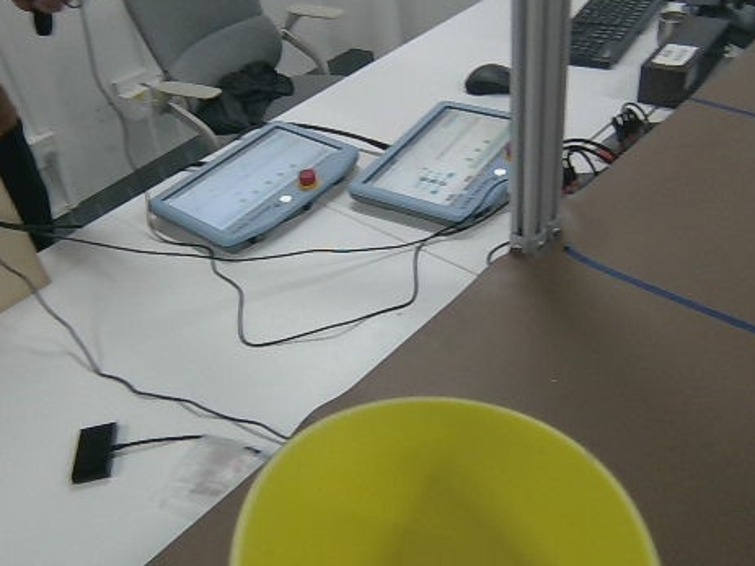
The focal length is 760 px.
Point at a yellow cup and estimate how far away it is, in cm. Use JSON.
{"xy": [419, 532], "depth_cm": 18.2}
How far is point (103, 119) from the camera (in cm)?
262.5
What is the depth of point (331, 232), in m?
1.138
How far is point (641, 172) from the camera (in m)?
0.971
